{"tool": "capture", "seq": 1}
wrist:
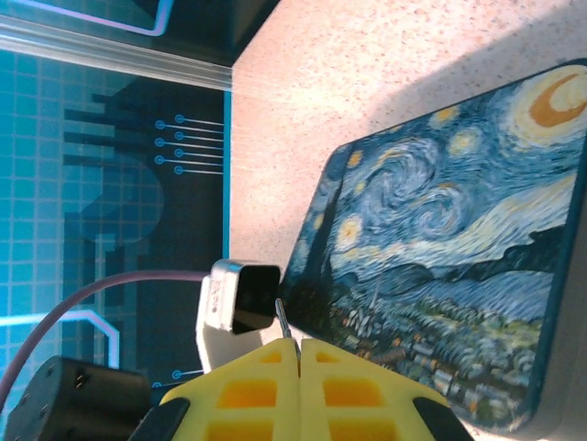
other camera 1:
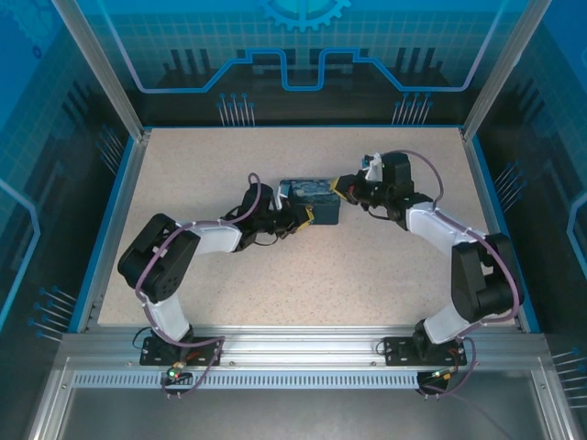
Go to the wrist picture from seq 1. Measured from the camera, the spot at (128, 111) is 72 centimeters away.
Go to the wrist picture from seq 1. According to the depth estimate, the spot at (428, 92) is 28 centimeters from the camera.
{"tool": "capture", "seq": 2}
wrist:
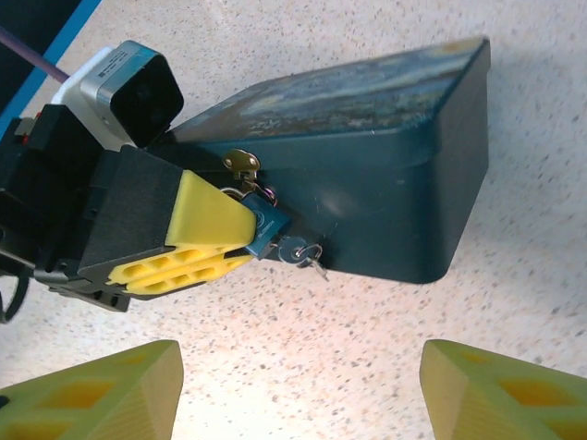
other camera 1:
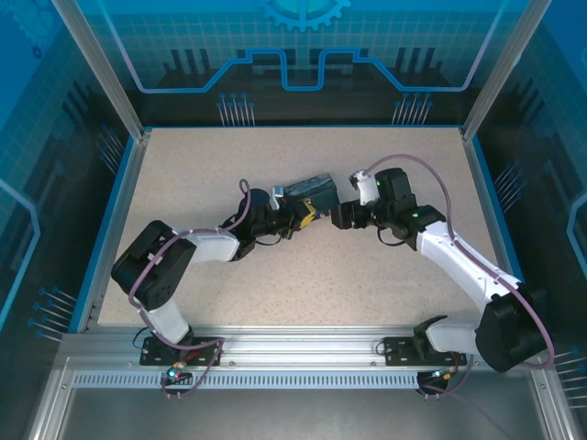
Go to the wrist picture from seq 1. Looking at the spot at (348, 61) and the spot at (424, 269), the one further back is the spot at (348, 61).
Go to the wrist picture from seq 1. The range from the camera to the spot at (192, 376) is 76 centimeters.
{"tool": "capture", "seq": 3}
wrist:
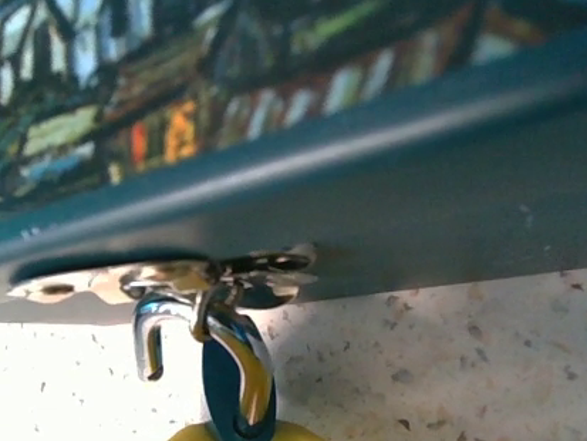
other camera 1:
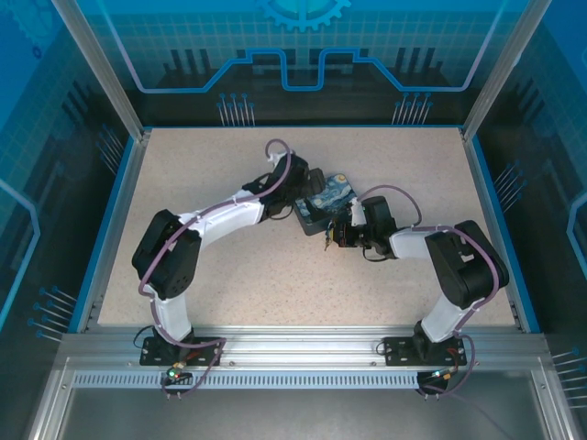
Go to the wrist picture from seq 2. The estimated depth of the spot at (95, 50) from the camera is 54 centimeters.
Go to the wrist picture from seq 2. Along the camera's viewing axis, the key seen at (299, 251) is 17 centimeters out.
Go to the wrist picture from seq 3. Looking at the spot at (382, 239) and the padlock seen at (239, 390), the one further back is the padlock seen at (239, 390).
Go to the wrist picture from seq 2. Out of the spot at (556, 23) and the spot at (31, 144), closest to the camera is the spot at (31, 144).
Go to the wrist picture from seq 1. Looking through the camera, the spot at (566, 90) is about 12 centimeters away.
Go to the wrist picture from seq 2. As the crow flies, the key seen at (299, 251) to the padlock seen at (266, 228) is 2 centimeters.
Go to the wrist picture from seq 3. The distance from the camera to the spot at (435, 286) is 10 centimeters.
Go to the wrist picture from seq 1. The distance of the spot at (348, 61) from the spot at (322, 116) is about 7 centimeters.
